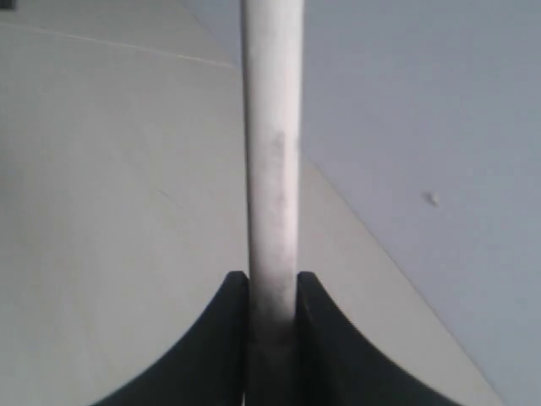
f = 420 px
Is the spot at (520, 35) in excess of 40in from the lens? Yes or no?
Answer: no
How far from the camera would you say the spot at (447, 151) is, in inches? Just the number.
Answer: 24.8
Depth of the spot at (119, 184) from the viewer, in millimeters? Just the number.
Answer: 545
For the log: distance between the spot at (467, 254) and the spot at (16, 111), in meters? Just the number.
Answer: 0.655
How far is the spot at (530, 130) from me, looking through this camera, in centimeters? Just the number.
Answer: 54.4
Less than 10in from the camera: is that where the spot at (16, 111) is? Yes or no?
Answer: no
